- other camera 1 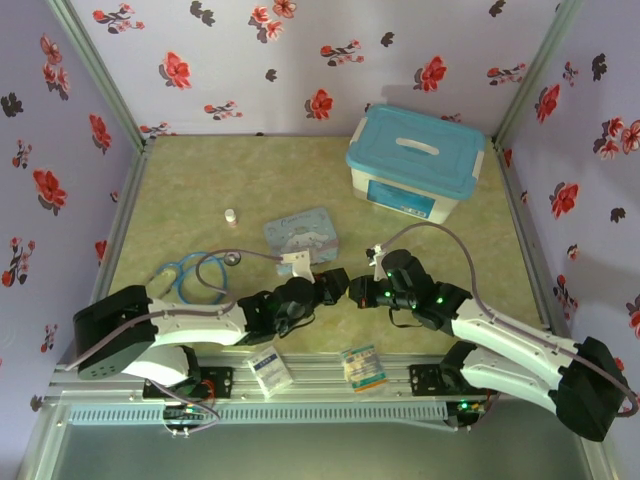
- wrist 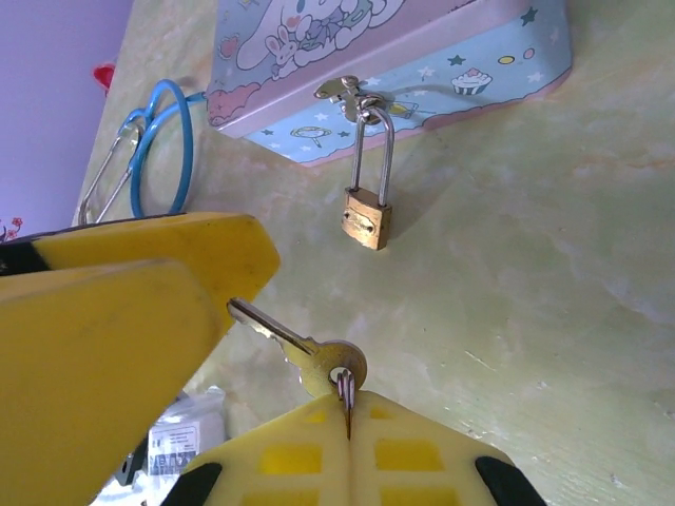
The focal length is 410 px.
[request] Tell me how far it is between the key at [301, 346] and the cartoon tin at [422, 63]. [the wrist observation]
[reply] 0.126m
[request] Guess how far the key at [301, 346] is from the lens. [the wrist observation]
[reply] 0.106m
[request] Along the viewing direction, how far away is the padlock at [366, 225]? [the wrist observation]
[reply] 0.222m
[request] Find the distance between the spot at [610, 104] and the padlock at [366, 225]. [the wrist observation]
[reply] 0.121m
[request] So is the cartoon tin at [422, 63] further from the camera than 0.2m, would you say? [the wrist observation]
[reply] No
